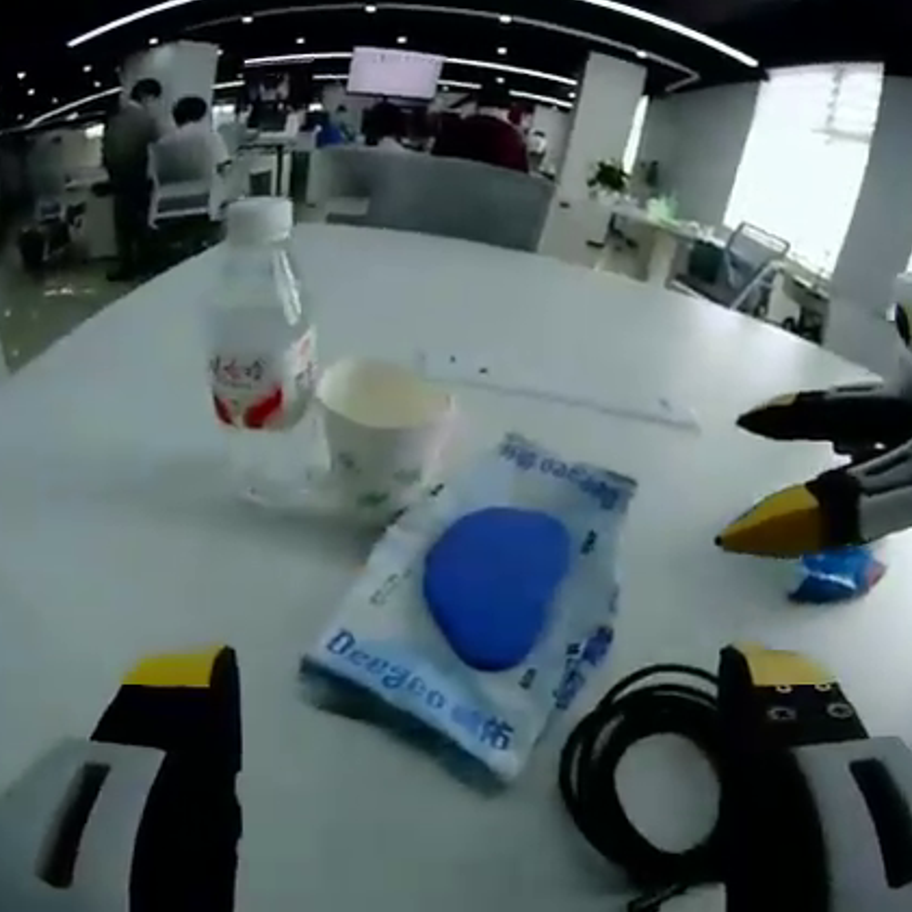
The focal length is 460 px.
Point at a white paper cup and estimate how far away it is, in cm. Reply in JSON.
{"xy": [384, 395], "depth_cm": 25.8}
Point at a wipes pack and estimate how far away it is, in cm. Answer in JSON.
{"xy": [384, 666], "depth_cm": 18.0}
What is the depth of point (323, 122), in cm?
276.9
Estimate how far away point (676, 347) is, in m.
0.618
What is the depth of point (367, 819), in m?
0.137
